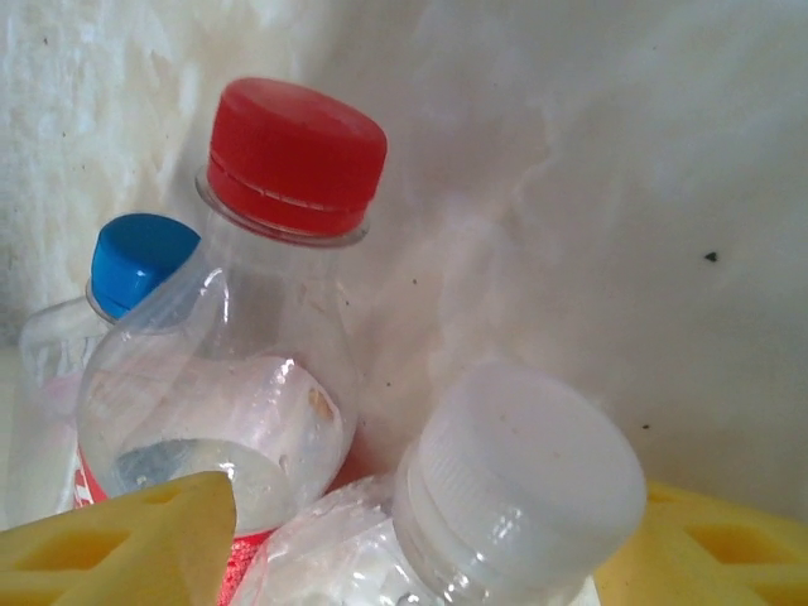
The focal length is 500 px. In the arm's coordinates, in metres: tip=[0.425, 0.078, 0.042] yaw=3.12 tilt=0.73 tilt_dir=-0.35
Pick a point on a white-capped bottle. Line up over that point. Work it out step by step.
White-capped bottle: at (518, 467)
Spot straight below the gripper: (407, 496)
Error right in the picture ≈ 0.022 m
Error up in the picture ≈ 0.013 m
Picture right, in the arm's axes = (cos(yaw), sin(yaw)) = (cos(3.12), sin(3.12)) = (-1.000, 0.022)
Picture up, in the arm's axes = (-sin(yaw), cos(yaw)) = (-0.022, -1.000)
Move = error right × picture right + error up × picture up = 0.022 × (-1.000, 0.022) + 0.013 × (-0.022, -1.000) = (-0.022, -0.013) m
Goal = tip + move = (0.425, 0.078) + (-0.022, -0.013) = (0.403, 0.065) m
Distance to move = √((-0.022)² + (-0.013)²) = 0.026 m
Lined up already (within 0.02 m)? 0.026 ≥ 0.02, so no
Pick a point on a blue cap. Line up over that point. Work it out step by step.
Blue cap: at (139, 259)
Spot straight below the gripper: (407, 496)
Error right in the picture ≈ -0.088 m
Error up in the picture ≈ 0.038 m
Picture right, in the arm's axes = (cos(yaw), sin(yaw)) = (cos(3.12), sin(3.12)) = (-1.000, 0.022)
Picture up, in the arm's axes = (-sin(yaw), cos(yaw)) = (-0.022, -1.000)
Move = error right × picture right + error up × picture up = -0.088 × (-1.000, 0.022) + 0.038 × (-0.022, -1.000) = (0.087, -0.040) m
Goal = tip + move = (0.425, 0.078) + (0.087, -0.040) = (0.512, 0.038) m
Distance to move = √(0.087² + (-0.040)²) = 0.096 m
Lined up already (within 0.02 m)? 0.096 ≥ 0.02, so no
